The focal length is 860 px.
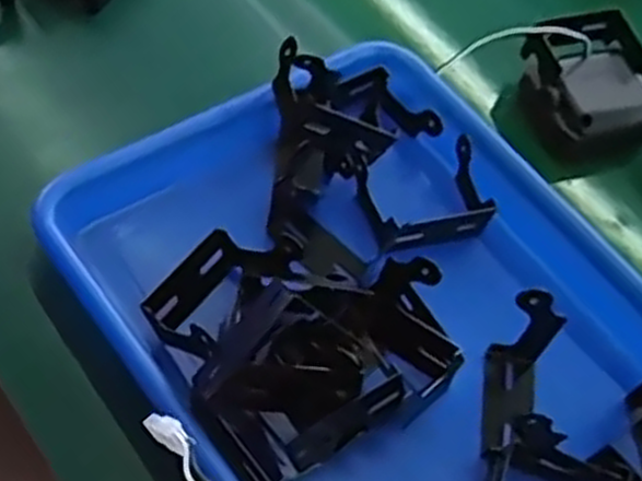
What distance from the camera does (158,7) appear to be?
591 mm

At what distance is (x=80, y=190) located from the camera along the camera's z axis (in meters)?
0.44

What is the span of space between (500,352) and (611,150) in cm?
18.2

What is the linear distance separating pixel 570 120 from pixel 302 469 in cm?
28.1

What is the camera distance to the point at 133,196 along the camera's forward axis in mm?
457

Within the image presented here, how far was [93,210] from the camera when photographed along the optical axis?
17.53 inches

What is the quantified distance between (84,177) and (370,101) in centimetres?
18.0

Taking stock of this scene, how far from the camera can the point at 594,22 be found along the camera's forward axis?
58.3 centimetres

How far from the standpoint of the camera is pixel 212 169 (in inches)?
18.81

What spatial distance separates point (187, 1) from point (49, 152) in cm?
17.5

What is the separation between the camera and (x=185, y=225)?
0.47 metres

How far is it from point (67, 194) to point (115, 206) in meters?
0.03

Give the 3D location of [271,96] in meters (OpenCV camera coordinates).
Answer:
(-0.029, -0.079, 0.488)

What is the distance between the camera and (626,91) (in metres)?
0.55

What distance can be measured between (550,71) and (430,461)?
0.862ft

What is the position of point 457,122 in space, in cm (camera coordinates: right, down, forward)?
(7.8, -6.7, 52.4)

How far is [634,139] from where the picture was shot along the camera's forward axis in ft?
1.84

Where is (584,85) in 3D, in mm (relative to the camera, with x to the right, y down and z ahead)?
(156, -91, 550)
